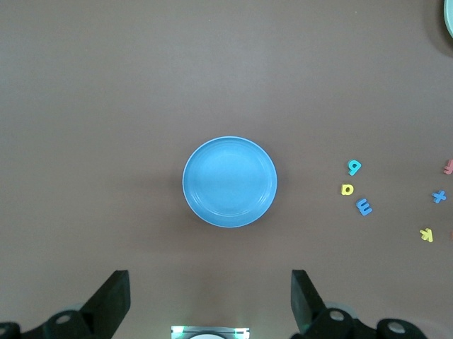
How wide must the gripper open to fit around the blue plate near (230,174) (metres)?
0.197 m.
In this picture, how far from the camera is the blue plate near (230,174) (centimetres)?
59.1 cm.
